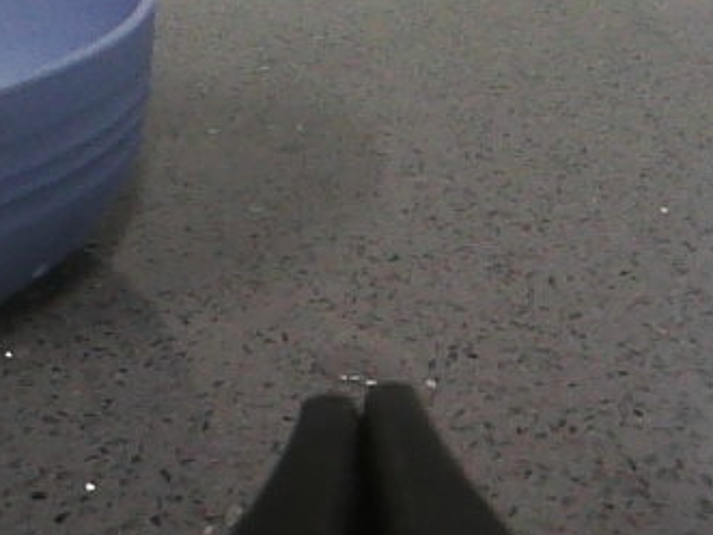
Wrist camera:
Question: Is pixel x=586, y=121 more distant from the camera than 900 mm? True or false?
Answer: False.

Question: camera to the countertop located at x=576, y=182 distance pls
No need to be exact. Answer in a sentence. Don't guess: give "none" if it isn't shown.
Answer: Relative to the camera, the countertop located at x=576, y=182 sits at a depth of 327 mm.

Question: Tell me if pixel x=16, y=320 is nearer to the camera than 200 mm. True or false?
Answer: False.

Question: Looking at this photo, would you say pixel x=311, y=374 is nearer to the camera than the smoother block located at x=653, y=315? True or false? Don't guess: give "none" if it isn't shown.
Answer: none

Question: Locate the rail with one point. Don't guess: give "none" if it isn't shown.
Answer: none

